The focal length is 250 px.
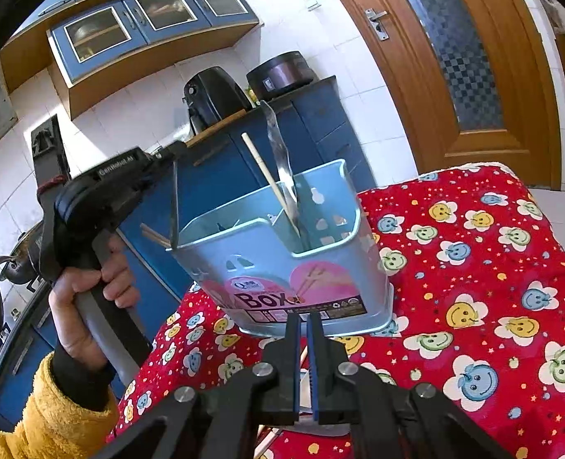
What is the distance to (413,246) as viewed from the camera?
26.4 cm

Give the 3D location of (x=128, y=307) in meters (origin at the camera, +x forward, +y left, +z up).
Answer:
(0.167, 0.124, -0.058)

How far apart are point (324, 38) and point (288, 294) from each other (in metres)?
1.41

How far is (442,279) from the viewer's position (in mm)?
206

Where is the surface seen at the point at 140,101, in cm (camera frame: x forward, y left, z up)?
(102.9, 73.3, 67.0)

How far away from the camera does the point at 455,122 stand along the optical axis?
94.2 cm

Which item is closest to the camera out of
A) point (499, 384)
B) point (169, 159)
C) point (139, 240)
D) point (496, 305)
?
point (499, 384)

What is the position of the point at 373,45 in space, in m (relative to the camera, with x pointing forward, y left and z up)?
(0.935, -0.415, 0.917)

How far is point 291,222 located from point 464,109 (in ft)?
4.01

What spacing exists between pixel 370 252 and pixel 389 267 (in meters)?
0.09

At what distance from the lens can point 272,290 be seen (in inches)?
8.09

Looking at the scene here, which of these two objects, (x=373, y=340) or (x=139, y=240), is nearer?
(x=373, y=340)

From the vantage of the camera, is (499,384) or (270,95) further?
(270,95)

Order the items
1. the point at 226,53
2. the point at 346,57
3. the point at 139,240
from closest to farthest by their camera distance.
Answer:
the point at 139,240
the point at 346,57
the point at 226,53

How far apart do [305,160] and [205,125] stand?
1.565 ft

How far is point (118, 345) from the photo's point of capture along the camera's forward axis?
0.15 metres

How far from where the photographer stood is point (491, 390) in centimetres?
9.6

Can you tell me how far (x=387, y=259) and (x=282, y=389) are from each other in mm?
237

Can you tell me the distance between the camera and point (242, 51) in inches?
53.74

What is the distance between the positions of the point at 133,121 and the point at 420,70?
54.59 inches

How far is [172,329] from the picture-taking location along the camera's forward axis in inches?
14.80

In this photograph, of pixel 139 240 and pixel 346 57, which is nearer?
pixel 139 240

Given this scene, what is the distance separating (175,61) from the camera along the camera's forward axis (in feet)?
3.61
